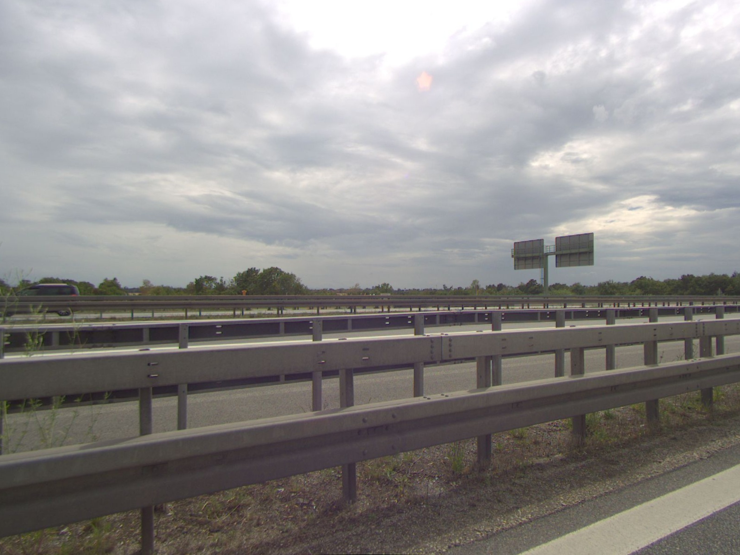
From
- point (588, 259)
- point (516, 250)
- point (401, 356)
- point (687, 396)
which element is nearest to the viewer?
point (401, 356)

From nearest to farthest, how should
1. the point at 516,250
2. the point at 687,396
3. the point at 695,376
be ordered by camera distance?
the point at 695,376 → the point at 687,396 → the point at 516,250

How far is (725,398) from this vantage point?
20.0ft

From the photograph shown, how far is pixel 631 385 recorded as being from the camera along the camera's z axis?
452cm

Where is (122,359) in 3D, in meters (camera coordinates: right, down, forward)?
(-4.58, 1.46, 8.45)

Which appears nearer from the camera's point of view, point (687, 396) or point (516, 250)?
point (687, 396)

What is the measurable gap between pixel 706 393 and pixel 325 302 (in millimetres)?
17320

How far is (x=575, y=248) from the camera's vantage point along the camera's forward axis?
6270 cm

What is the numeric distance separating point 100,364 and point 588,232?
64.5 m

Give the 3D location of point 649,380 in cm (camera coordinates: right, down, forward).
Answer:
(288, 102, 467)

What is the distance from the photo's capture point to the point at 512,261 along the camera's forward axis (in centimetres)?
7345

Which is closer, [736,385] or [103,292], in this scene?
[736,385]

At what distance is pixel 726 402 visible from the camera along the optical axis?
598cm

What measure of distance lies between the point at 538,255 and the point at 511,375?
65988 millimetres

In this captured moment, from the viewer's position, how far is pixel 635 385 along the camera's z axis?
4.51 metres

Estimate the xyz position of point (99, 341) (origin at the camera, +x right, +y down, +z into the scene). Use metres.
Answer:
(-2.30, 0.52, 3.87)

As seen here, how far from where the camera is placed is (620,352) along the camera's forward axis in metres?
10.4

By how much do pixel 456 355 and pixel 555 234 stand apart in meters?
68.5

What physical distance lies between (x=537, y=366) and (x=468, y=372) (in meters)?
1.61

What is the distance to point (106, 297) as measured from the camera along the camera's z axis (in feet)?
65.0

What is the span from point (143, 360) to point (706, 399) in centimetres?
902

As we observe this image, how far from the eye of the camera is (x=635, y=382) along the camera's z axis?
4.57 metres

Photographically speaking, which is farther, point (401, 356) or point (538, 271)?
point (538, 271)
